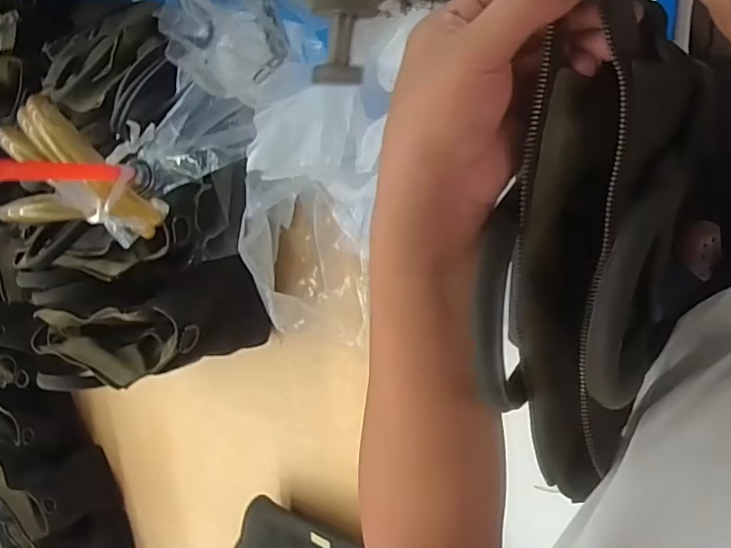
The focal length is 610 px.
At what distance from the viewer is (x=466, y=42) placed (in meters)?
0.231

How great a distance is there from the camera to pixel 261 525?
0.705 meters

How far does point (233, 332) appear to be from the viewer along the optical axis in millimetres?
633

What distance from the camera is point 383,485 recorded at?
0.317 m

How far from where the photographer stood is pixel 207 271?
615 millimetres

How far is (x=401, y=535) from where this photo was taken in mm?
313

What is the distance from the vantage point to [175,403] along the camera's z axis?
0.794 meters

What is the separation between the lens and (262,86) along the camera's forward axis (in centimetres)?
42.8

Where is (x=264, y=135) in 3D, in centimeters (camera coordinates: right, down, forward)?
(-8.0, -10.3, 44.6)

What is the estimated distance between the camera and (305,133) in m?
0.453
